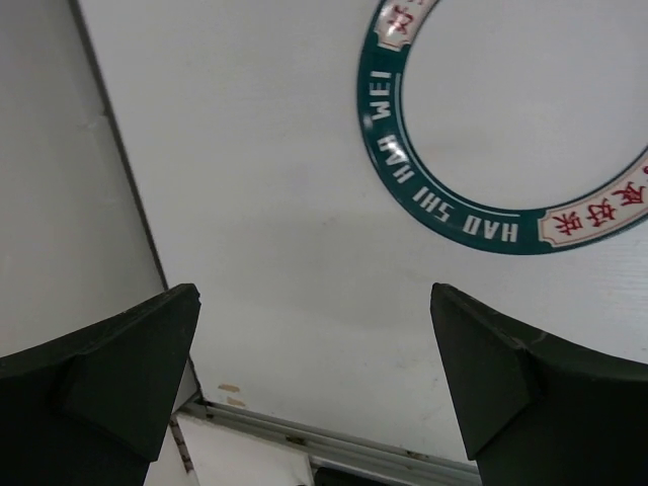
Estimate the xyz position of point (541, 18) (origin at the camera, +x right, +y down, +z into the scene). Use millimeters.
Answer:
(108, -116, 197)

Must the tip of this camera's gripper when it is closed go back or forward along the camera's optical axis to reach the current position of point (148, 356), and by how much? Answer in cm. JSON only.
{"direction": "back", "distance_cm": 3.8}

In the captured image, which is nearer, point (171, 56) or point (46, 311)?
point (171, 56)

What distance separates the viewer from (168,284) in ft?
1.367

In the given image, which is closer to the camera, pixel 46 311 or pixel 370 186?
pixel 370 186

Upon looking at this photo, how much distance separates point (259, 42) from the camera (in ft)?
0.892

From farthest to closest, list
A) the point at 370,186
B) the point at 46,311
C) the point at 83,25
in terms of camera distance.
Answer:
1. the point at 46,311
2. the point at 83,25
3. the point at 370,186

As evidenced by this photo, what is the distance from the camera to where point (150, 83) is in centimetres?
33.0

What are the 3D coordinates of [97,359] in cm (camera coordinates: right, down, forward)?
(-5.1, 2.5, 8.7)

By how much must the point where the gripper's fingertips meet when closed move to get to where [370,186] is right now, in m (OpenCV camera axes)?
(0.036, -0.059, 0.124)

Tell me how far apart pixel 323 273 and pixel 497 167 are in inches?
5.95

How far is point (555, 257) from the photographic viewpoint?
0.769 ft

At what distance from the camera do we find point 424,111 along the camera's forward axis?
0.782 feet

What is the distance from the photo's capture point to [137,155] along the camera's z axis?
369 mm

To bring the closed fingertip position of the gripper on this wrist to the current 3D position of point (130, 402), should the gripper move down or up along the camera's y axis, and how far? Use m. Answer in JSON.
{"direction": "down", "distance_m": 0.023}

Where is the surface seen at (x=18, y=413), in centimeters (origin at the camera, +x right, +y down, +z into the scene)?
(-5.2, 2.8, 6.6)

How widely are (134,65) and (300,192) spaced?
184 millimetres

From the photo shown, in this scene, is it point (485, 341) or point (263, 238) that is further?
point (263, 238)

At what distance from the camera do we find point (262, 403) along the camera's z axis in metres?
0.414

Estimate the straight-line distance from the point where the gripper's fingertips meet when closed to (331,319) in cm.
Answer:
18.8

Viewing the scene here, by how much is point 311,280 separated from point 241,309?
9.1 cm

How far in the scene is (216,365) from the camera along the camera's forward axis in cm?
42.8

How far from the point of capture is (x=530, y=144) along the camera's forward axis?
22.0 cm

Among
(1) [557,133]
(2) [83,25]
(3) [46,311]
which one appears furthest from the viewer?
(3) [46,311]

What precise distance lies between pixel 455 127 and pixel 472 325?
0.160 meters

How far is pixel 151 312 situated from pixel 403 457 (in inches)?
12.33

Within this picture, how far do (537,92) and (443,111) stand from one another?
0.049 meters
